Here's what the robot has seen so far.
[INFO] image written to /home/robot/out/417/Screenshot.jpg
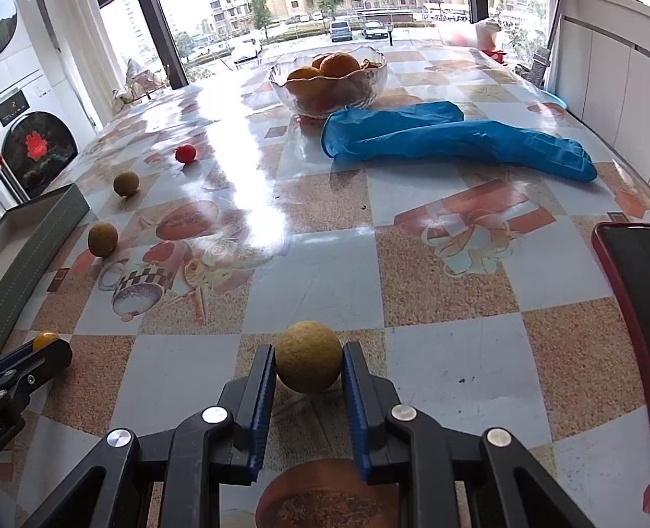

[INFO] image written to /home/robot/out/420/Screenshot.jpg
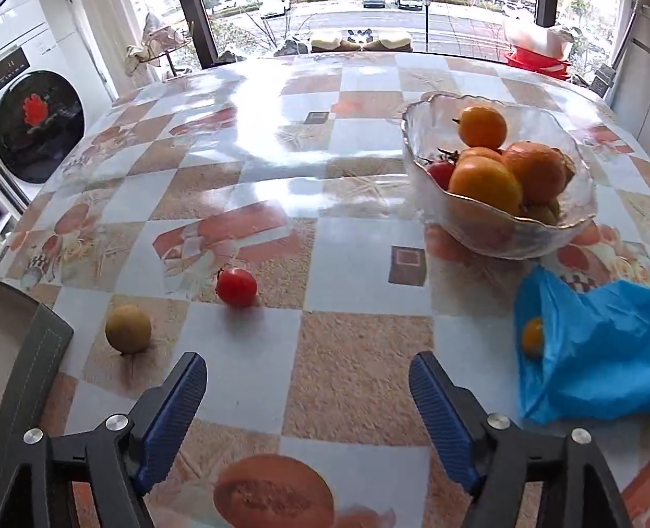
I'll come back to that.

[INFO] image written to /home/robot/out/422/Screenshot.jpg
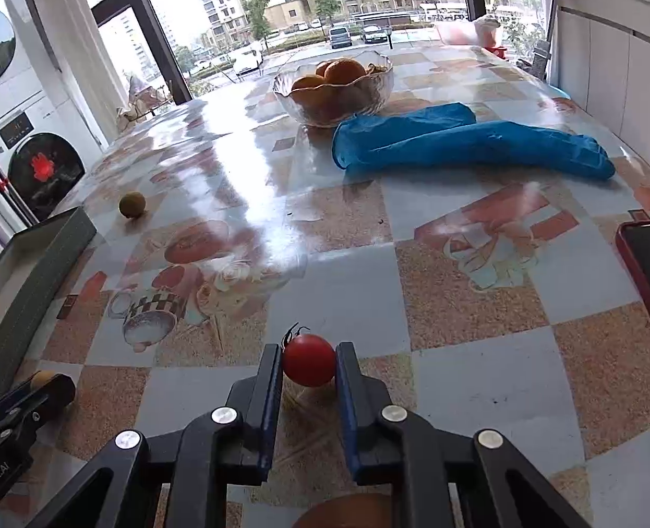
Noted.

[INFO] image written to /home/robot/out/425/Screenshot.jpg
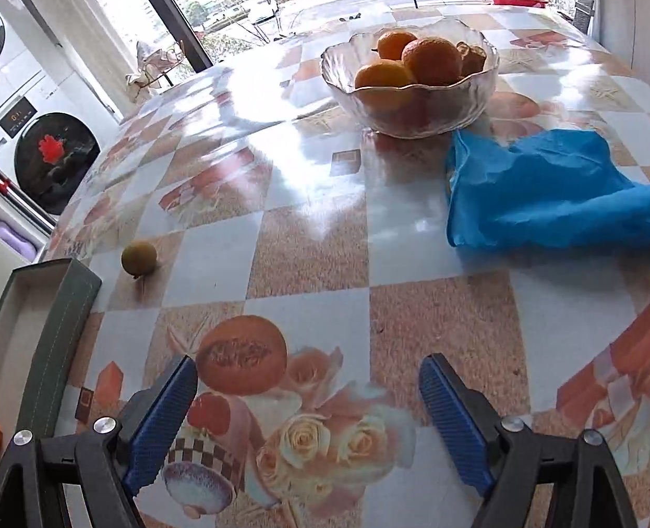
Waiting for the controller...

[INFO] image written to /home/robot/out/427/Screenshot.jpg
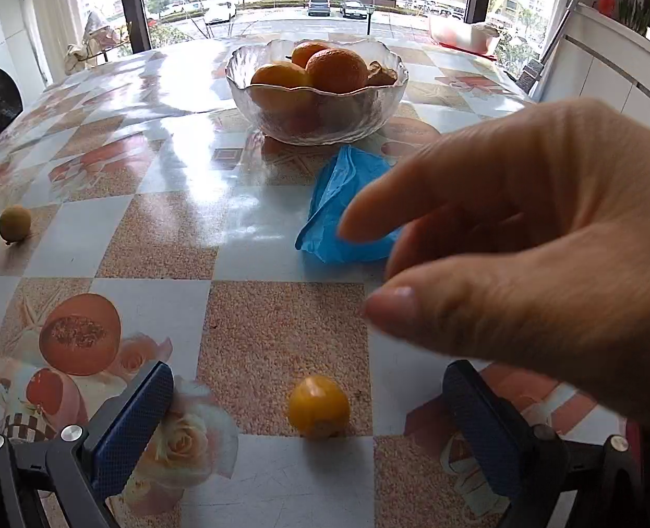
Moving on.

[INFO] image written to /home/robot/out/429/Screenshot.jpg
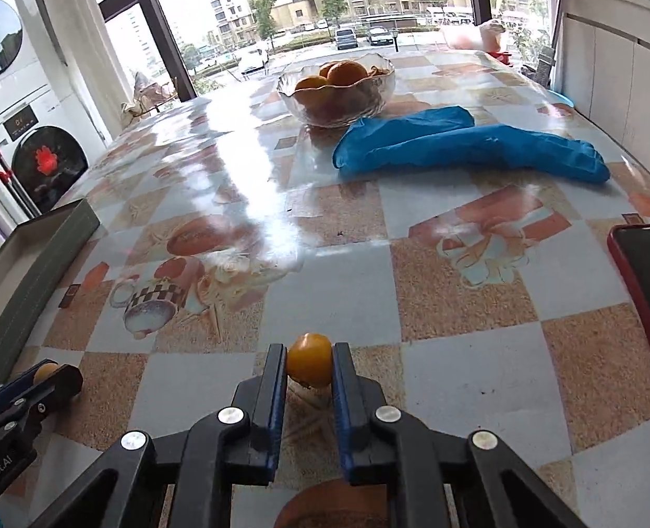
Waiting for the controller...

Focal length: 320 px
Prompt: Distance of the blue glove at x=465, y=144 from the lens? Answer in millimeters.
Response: Estimated at 201 mm.

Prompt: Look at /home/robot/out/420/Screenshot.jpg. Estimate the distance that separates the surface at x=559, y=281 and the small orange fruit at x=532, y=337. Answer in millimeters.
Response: I get 35 mm.

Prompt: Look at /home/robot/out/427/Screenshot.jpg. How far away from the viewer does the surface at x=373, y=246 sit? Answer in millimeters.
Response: Maybe 137 mm.

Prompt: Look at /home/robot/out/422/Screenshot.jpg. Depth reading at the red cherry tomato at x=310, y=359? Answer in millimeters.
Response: Roughly 111 mm from the viewpoint.

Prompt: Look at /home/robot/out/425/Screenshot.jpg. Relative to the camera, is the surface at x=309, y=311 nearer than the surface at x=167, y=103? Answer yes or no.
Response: yes

